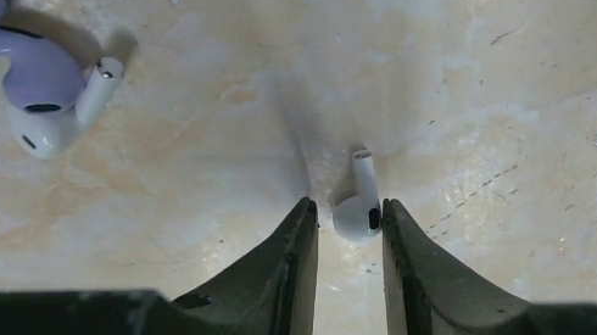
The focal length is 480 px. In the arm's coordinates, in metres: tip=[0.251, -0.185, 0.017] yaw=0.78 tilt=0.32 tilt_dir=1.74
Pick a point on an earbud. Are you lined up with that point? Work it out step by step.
Earbud: at (357, 216)
Spot straight below the gripper: (351, 211)
Error right in the picture ≈ 0.002 m
Error up in the picture ≈ -0.001 m
Picture right, in the arm's axes = (cos(yaw), sin(yaw)) = (cos(0.78), sin(0.78)) = (0.711, 0.703)
Picture up, in the arm's axes = (-sin(yaw), cos(yaw)) = (-0.703, 0.711)
Move = error right × picture right + error up × picture up = 0.002 × (0.711, 0.703) + (-0.001) × (-0.703, 0.711) = (0.002, 0.001) m
Target = tip + move = (0.251, -0.185) + (0.002, 0.001) = (0.253, -0.184) m
Length of the move = √(0.002² + 0.001²) = 0.002 m
Lined up (within 0.02 m)? 0.002 < 0.02, so yes
